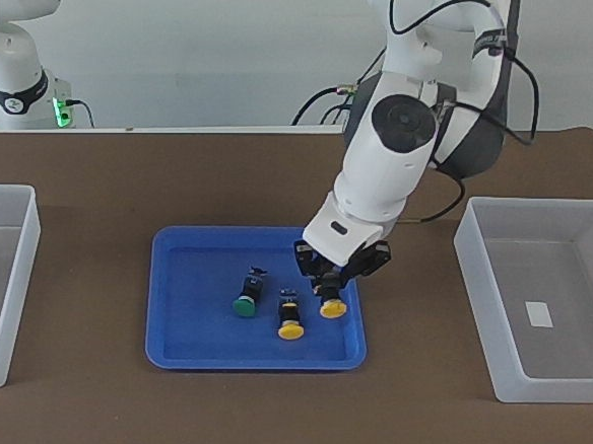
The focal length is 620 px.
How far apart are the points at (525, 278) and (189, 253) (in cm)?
56.8
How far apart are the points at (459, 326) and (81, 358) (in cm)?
59.5
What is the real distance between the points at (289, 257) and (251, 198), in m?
0.148
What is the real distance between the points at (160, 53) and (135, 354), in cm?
116.2
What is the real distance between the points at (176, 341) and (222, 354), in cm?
7.6
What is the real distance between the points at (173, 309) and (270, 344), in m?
0.165
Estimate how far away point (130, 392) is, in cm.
92.0
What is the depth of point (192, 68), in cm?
189.1
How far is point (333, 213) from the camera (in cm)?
75.6
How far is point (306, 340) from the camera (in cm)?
97.4
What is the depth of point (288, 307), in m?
0.982
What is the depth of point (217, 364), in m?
0.933
